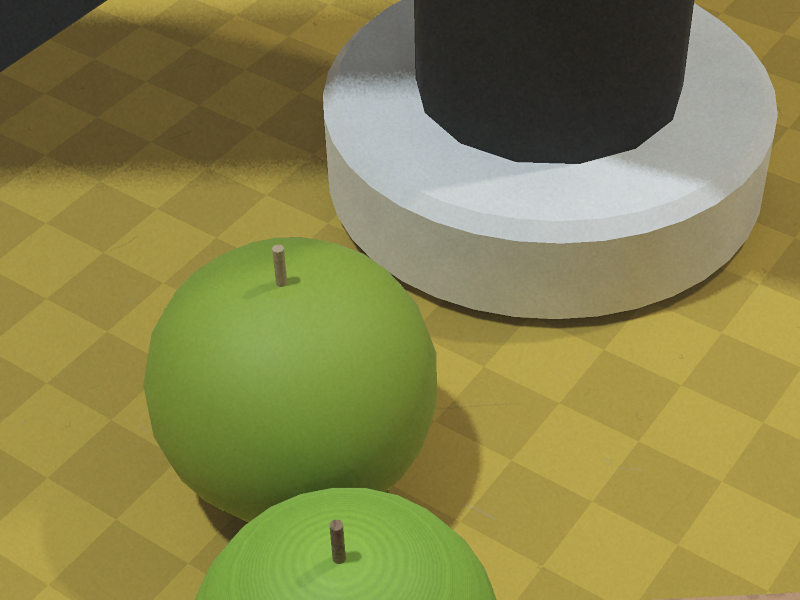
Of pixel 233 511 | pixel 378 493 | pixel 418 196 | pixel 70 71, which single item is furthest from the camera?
pixel 70 71

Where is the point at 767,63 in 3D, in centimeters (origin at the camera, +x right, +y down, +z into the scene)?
(11.9, -7.7, 49.0)

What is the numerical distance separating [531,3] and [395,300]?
0.08m

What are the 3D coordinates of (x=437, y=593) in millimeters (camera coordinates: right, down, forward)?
(7, 55, 281)

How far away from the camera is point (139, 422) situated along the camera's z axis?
15.13 inches

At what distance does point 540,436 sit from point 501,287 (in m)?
0.04

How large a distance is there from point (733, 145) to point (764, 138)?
0.01m

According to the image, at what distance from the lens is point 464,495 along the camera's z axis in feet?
1.20

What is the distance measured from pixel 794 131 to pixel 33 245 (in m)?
0.23

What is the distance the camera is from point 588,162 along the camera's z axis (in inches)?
15.75

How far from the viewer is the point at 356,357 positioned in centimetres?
32.2

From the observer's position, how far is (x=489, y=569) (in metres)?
0.35

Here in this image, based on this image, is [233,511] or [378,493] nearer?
[378,493]

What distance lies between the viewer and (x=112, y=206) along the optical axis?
0.45 metres

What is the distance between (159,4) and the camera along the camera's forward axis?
0.52m

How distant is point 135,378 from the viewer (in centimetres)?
39.5

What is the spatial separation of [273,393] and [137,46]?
0.22 meters

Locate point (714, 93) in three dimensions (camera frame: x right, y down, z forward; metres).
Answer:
(0.087, -0.057, 0.420)

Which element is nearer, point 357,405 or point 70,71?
point 357,405

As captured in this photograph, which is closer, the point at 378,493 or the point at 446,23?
the point at 378,493

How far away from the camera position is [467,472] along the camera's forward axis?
1.214ft

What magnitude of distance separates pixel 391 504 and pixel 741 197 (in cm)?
15.6

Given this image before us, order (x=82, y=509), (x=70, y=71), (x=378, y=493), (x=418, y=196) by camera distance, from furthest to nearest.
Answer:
(x=70, y=71), (x=418, y=196), (x=82, y=509), (x=378, y=493)
